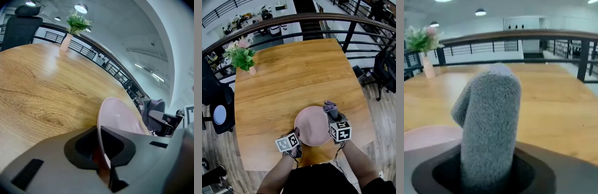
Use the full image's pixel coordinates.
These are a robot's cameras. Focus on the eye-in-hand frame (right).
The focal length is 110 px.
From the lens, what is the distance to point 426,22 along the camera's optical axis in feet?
11.908

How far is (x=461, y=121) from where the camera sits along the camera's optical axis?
3.77 inches

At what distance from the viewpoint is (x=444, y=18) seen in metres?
3.984

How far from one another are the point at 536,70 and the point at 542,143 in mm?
470

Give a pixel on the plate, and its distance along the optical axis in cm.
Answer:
(418, 139), 18.3 cm

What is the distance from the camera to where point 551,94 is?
368 millimetres

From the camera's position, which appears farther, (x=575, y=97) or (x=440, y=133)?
(x=575, y=97)

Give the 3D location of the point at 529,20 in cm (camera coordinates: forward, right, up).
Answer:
(482.5, 159.5, 391.5)

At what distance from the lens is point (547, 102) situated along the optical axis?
0.331m

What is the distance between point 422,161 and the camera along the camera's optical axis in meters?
0.055

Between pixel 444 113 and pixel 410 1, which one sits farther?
pixel 410 1

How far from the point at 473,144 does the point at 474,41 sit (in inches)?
34.09

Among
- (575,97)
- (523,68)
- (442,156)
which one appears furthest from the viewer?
(523,68)

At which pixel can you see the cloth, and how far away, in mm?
[489, 125], 68 mm

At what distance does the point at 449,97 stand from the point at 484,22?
5.483 metres

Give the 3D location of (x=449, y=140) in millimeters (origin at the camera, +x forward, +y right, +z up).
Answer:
(196, -101, -88)

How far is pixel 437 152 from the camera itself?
0.069 meters

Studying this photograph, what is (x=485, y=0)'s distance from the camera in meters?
3.524

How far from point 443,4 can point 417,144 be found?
5.585m
